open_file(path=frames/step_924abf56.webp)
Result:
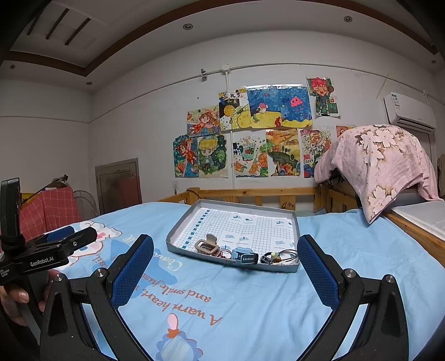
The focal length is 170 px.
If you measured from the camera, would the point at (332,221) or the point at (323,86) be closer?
point at (332,221)

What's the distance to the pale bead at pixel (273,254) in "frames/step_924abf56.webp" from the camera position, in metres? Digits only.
0.390

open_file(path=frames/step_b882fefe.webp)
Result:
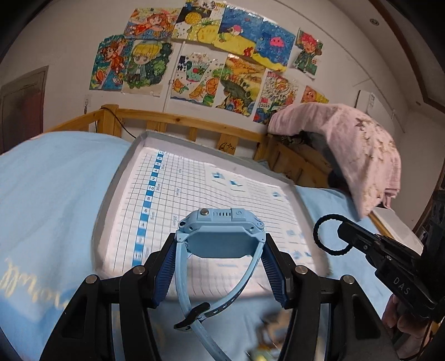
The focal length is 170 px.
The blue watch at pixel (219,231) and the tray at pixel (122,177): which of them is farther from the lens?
tray

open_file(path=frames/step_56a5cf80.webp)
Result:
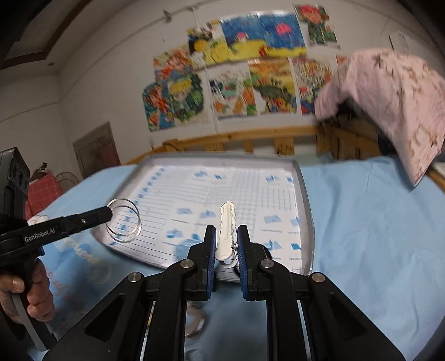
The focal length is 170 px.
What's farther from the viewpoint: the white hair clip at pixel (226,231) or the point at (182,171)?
point at (182,171)

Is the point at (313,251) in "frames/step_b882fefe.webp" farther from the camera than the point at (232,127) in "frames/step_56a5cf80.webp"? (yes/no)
no

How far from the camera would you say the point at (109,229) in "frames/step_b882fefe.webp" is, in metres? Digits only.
0.162

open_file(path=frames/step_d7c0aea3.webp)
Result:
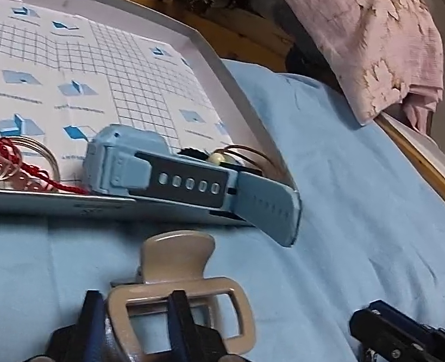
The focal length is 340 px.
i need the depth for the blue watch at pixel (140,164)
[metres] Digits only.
0.142

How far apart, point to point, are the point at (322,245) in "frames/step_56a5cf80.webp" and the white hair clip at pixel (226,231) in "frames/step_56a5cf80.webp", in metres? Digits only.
0.168

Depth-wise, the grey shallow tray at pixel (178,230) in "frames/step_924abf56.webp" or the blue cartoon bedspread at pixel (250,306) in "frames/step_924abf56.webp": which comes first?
blue cartoon bedspread

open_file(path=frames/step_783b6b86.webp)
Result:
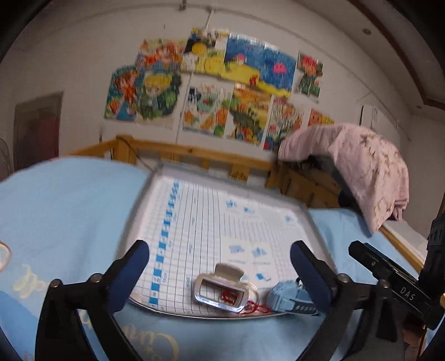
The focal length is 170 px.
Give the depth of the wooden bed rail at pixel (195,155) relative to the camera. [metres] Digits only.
1.012

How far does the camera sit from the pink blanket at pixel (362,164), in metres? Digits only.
0.456

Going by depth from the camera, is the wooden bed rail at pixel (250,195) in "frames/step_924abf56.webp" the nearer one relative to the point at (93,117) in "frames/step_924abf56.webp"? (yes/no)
yes

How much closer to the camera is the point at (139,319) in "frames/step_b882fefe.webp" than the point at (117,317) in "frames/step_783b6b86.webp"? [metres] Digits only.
0.075

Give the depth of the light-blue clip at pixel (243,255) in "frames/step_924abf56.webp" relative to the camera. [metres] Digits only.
0.334

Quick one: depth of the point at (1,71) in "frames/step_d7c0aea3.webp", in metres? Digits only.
0.176

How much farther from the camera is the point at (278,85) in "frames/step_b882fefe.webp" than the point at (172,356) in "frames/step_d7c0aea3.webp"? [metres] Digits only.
0.827

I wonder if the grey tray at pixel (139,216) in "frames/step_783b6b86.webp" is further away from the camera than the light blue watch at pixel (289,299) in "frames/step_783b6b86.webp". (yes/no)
yes

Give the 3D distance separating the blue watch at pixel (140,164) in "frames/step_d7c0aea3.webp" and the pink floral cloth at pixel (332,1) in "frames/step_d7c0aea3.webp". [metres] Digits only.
0.557

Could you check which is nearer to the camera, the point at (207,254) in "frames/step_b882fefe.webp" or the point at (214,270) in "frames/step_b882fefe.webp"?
point at (207,254) in "frames/step_b882fefe.webp"

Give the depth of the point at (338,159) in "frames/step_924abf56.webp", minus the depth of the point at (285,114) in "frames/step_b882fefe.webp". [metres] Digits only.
-0.236

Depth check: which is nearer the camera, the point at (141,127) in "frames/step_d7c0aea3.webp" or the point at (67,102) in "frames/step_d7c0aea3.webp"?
point at (67,102) in "frames/step_d7c0aea3.webp"

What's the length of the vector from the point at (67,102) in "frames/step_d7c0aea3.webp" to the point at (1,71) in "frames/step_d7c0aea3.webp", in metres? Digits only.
0.050

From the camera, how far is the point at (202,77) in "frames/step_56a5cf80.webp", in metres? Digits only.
0.955

